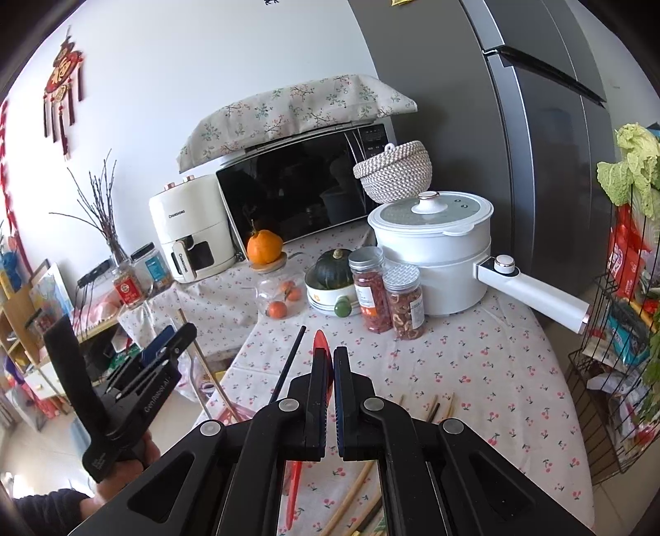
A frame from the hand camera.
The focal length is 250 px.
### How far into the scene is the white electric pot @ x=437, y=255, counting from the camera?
The camera is 35.8 centimetres from the white electric pot @ x=437, y=255.

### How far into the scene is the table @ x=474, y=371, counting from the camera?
The camera is 31.7 centimetres from the table @ x=474, y=371.

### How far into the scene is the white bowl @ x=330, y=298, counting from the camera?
The camera is 47.8 centimetres from the white bowl @ x=330, y=298.

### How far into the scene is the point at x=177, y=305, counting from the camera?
The camera is 66.5 centimetres from the point at x=177, y=305.

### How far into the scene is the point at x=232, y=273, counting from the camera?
The camera is 68.6 centimetres from the point at x=232, y=273.

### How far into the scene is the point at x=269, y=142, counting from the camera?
The camera is 51.4 centimetres from the point at x=269, y=142.

